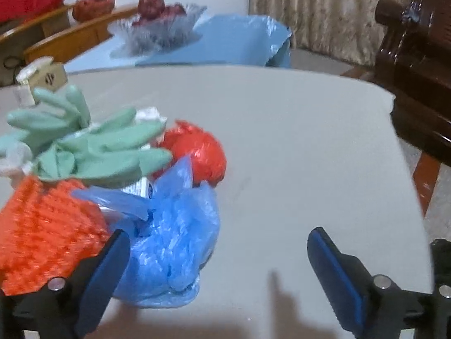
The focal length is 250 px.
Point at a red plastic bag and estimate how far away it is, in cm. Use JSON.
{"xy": [195, 148], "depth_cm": 21.4}
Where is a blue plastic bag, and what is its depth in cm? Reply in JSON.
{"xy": [173, 247], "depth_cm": 14.2}
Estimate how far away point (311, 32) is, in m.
1.901
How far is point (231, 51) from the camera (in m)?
0.522
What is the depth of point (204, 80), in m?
0.406
